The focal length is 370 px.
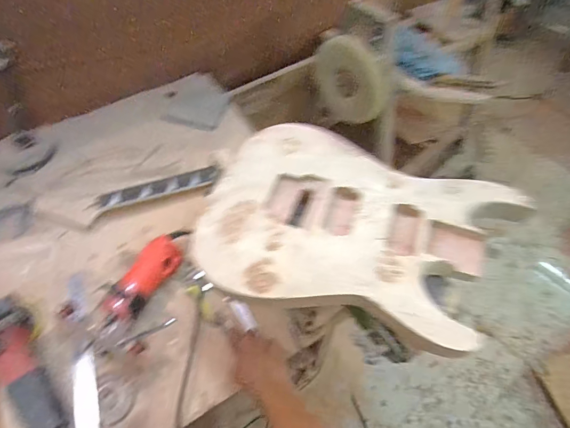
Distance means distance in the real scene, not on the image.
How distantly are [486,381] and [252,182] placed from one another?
1.257m

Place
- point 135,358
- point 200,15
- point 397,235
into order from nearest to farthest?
point 397,235 → point 135,358 → point 200,15

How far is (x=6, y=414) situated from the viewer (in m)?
0.613

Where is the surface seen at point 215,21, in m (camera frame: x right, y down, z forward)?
(-0.212, -0.588, 1.119)

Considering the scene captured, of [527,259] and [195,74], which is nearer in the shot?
[195,74]

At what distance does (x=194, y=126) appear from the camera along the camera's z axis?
3.356 ft

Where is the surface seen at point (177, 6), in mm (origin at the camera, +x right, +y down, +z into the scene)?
(-302, -582, 1032)

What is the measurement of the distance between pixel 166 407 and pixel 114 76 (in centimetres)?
87.4

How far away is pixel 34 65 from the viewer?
91.0 cm

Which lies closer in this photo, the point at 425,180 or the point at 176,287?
the point at 425,180

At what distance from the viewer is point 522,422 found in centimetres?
120.2

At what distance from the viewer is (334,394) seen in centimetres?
128.0

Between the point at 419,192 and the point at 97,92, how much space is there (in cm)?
94.2

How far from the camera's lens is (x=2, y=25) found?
0.822 metres

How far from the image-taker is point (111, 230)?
0.822 m

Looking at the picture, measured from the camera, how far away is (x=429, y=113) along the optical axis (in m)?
1.653

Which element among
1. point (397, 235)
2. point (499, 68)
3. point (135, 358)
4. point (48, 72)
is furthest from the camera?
point (499, 68)

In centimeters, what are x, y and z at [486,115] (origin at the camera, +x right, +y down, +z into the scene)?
(108.0, -52.8, 193.7)

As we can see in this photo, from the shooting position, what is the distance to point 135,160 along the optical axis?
96.1cm

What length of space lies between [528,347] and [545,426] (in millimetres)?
243

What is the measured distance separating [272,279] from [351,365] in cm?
97.2

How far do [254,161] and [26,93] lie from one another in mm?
756

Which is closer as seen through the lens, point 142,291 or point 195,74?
point 142,291
